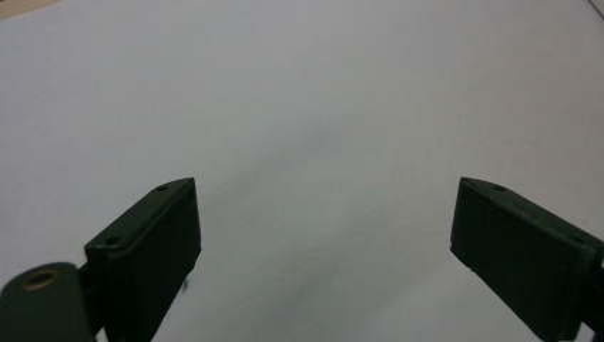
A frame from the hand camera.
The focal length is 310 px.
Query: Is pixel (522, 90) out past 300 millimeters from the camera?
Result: no
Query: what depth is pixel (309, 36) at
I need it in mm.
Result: 260 millimeters
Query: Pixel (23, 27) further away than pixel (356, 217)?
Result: yes
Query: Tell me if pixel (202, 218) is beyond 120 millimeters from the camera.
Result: yes
